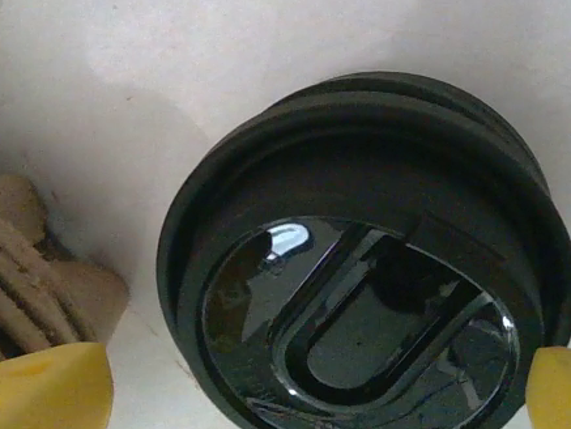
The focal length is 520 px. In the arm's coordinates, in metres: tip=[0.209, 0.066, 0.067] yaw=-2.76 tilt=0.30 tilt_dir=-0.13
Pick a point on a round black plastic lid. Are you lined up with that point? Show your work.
Round black plastic lid: pixel (367, 264)
Going straight down, the gripper lands at: (329, 345)
Offset right in the image ≈ 0.007 m
Offset up in the image ≈ 0.019 m
Image right, in the arm's axes = (cos(yaw), sin(yaw)) = (cos(-2.76), sin(-2.76)) = (-0.928, -0.372)
Image up, in the arm's axes = (-sin(yaw), cos(yaw)) = (0.372, -0.928)
Move = offset right × image right + offset up × image up = 0.007 × (-0.928, -0.372) + 0.019 × (0.372, -0.928) = (0.001, -0.020) m
Target = tip + move = (0.209, 0.066) + (0.001, -0.020) = (0.210, 0.046) m
Distance to move = √(0.001² + (-0.020)²) = 0.02002 m
Lined up (within 0.02 m)? 0.02002 ≥ 0.02, so no
